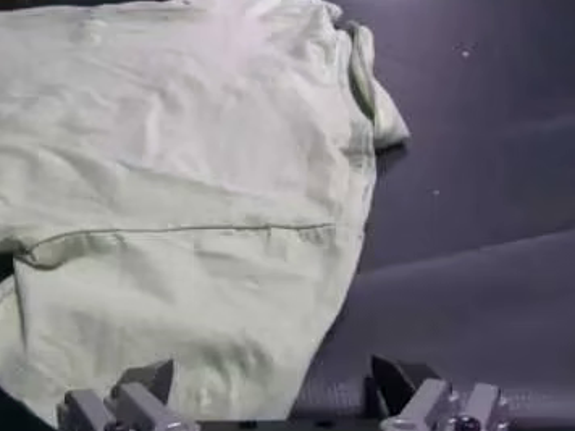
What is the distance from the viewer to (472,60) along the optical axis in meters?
0.480

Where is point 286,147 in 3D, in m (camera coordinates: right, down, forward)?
(-0.001, -0.046, 0.366)

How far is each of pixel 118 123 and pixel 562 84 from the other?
34.9cm

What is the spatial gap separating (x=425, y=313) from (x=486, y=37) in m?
0.353

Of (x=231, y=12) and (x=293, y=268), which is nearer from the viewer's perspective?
(x=293, y=268)

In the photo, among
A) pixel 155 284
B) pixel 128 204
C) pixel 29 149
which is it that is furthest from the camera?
pixel 29 149

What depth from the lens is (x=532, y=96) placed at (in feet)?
1.405

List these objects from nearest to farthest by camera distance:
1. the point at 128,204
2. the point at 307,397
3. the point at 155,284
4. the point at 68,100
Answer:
the point at 307,397 → the point at 155,284 → the point at 128,204 → the point at 68,100

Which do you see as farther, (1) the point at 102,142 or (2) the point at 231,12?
(2) the point at 231,12

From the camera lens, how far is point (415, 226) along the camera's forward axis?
12.25 inches

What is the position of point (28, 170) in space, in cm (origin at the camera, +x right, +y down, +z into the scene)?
(-17.6, -3.1, 34.9)

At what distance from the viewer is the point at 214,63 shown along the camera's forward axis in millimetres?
472

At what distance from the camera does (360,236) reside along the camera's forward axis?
0.972ft

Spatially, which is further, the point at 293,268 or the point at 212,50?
the point at 212,50

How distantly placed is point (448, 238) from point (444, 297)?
46 millimetres

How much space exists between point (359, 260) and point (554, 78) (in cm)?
27.5

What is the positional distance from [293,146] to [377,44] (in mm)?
196

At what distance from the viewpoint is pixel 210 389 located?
22.7 centimetres

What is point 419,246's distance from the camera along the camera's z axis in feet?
0.977

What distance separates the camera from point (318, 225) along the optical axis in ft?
0.996

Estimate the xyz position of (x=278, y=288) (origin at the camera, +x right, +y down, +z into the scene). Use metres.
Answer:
(-0.005, 0.037, 0.269)

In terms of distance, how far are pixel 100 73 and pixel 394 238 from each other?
31.1 centimetres

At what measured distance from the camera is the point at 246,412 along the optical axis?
21.8 cm
